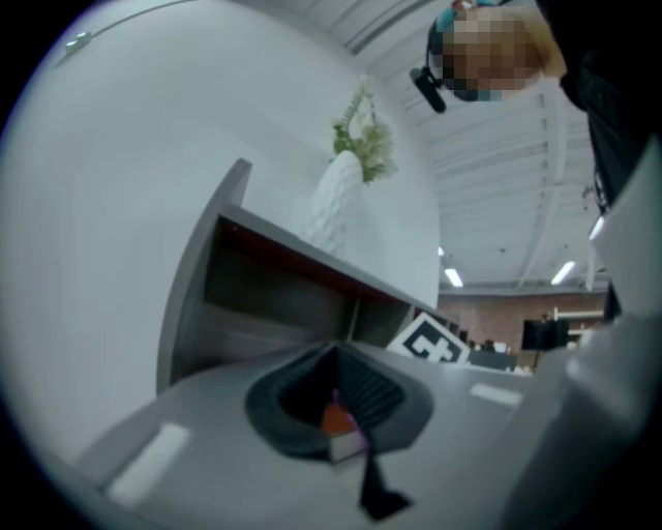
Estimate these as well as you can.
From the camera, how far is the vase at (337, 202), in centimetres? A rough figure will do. 18 cm
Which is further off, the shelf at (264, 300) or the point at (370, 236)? the point at (370, 236)
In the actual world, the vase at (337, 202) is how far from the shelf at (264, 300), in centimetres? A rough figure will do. 19 cm
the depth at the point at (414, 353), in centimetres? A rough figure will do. 11 cm
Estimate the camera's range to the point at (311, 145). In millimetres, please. 312 mm
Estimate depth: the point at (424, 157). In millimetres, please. 912 mm
